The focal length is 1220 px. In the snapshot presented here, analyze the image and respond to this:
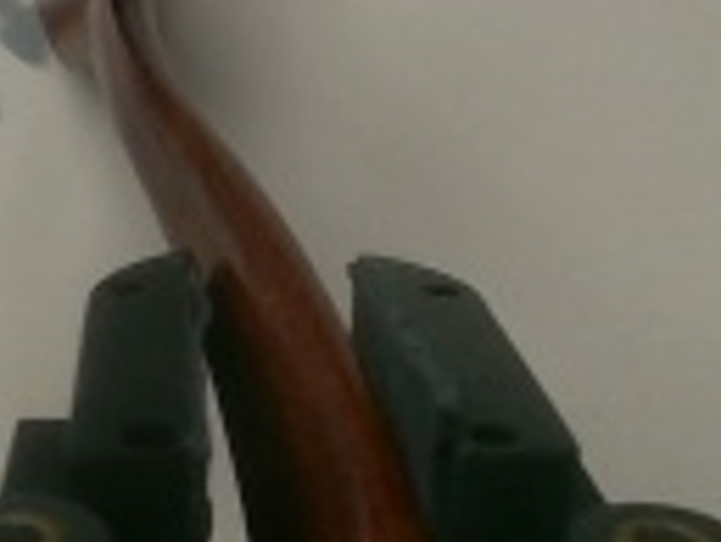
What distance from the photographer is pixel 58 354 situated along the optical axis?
170 millimetres

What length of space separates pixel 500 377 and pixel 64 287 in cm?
9.8

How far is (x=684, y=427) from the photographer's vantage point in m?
0.148

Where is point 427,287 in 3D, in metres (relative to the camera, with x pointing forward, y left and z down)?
(0.116, -0.006, 0.002)

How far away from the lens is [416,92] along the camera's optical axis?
18.0 cm

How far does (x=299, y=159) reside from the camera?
0.178 metres

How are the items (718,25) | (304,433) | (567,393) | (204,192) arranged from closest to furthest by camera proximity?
(304,433)
(204,192)
(567,393)
(718,25)

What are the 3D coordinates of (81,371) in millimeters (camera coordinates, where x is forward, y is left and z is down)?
(93, 22, 8)

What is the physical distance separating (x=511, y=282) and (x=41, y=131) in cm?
7.9

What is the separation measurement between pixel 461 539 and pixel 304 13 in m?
0.122

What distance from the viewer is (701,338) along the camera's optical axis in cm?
15.3

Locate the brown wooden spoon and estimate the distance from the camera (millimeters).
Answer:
(237,282), 110 millimeters

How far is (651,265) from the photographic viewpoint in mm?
159

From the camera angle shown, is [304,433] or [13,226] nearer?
[304,433]

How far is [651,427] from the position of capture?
14.9 centimetres

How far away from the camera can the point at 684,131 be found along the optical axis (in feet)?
0.551

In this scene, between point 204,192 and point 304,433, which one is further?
point 204,192
